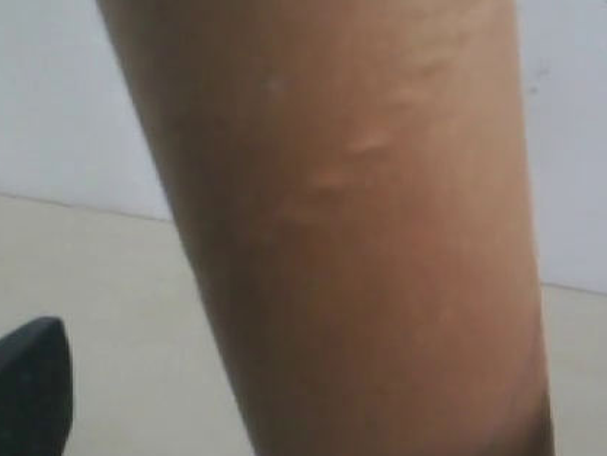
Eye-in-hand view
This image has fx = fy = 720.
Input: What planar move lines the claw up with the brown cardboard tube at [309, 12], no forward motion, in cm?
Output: Left 0.5 cm; up 6.3 cm.
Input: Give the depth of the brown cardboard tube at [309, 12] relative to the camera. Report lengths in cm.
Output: About 7.0 cm.
